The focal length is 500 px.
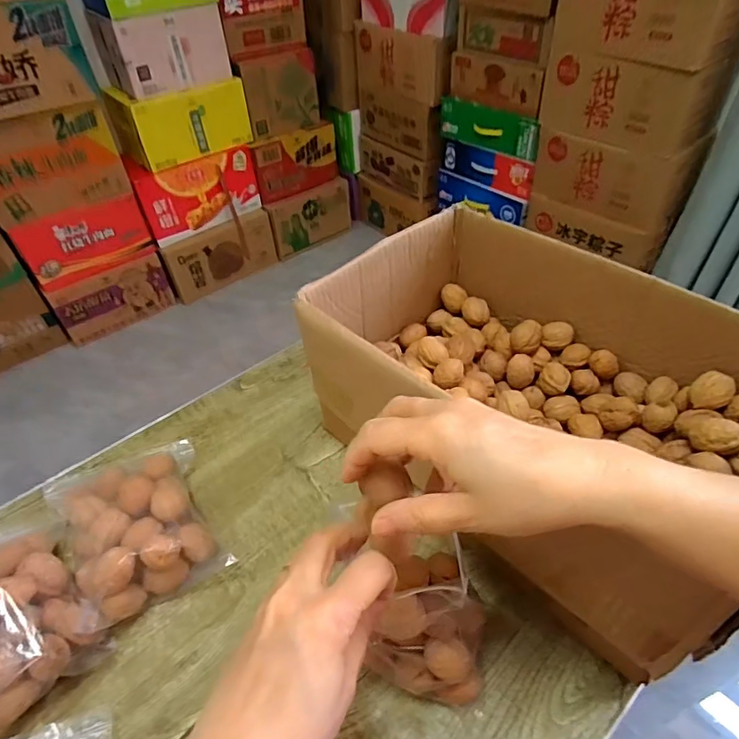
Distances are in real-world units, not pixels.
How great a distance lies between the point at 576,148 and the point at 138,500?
143.0cm

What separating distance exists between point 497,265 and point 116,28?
1434mm

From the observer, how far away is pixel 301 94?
72.89 inches

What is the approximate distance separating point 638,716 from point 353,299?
990 mm

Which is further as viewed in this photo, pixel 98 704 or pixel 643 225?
pixel 643 225

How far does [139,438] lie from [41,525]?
129mm

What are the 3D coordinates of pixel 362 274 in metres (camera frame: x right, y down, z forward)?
(-0.006, -0.095, 0.522)

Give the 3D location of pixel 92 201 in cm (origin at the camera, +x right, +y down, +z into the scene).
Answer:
(-81.8, -49.1, 157.3)

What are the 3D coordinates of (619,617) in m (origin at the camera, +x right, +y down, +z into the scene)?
(0.169, 0.167, 0.316)

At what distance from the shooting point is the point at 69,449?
4.926ft

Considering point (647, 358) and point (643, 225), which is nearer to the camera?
point (647, 358)

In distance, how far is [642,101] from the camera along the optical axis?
1234 millimetres

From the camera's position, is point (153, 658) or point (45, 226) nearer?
point (153, 658)

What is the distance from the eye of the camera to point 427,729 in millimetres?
360

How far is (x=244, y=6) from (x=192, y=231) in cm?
68.0

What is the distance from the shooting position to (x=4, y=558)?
42.8 centimetres

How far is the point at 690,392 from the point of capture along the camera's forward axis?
0.445 m

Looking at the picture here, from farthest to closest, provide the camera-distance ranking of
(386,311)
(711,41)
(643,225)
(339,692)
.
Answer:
(643,225)
(711,41)
(386,311)
(339,692)

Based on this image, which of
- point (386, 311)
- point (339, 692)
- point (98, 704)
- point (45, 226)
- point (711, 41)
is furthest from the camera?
point (45, 226)

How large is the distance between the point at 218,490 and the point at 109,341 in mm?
1418

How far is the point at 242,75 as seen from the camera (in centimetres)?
170.4

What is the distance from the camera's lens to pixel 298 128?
188.9 cm

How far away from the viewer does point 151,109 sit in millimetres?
1581
